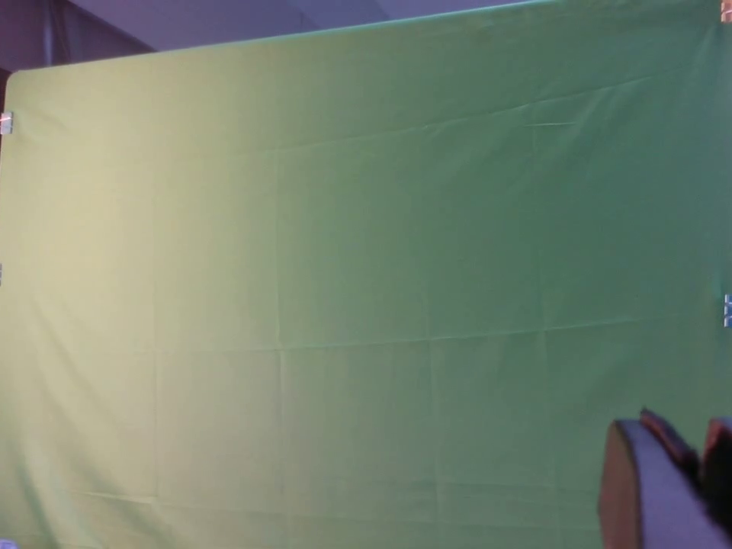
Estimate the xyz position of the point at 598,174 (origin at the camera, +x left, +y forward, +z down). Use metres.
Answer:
(-0.255, 0.746, -0.110)

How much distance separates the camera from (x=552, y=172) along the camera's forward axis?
76.7 centimetres

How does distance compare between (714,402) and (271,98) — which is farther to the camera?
(271,98)

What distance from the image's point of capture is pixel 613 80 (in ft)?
2.472

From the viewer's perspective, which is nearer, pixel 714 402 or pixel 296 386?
pixel 714 402

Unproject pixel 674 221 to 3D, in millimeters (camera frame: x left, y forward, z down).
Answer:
(-324, 707, -56)

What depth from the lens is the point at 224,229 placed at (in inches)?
36.76

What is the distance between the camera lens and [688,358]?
685 mm

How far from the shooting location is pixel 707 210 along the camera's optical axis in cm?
69.5

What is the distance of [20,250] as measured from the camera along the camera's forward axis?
1.068 metres

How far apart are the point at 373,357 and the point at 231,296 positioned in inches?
8.55

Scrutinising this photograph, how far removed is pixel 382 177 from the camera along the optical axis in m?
0.851

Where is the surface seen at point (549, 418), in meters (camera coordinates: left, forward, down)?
(-0.199, 0.735, 0.157)

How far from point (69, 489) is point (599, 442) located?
2.366 feet

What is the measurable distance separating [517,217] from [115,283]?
1.868 ft

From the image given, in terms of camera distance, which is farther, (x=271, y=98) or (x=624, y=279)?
(x=271, y=98)

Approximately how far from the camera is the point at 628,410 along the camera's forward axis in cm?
70.2

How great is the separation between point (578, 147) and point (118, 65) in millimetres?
668

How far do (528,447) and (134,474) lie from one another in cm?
53.2

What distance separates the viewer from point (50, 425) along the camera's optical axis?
1011 mm
